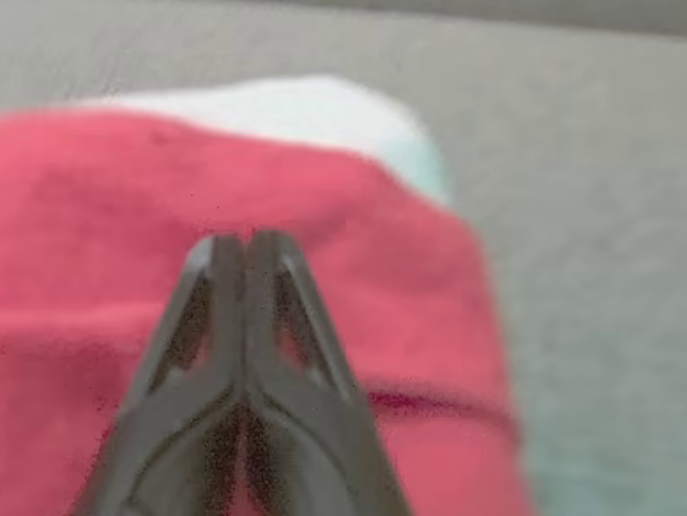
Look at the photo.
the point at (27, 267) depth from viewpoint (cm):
11.5
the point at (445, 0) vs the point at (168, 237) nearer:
point at (168, 237)
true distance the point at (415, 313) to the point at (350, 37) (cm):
12.1
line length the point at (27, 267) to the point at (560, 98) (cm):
13.7
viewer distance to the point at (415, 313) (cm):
11.8
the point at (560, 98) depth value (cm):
20.8
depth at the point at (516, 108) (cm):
20.3
